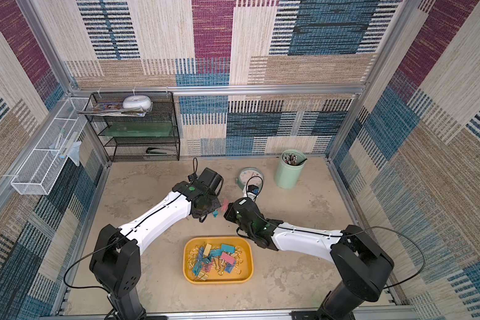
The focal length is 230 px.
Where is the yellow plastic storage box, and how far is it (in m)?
(207, 260), 0.837 m
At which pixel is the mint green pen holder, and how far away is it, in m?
(287, 176), 1.053 m
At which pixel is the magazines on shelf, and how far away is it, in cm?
(102, 109), 92.8 cm
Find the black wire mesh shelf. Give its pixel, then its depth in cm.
(134, 125), 109.1 cm
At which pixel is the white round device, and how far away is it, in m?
(136, 101), 0.909 m
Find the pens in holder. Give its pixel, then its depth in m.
(291, 159), 0.977 m
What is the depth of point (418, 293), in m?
0.764
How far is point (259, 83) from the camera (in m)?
0.960
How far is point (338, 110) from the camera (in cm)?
106.3
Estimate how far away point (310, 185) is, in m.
1.122
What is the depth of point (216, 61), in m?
0.887
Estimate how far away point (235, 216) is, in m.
0.791
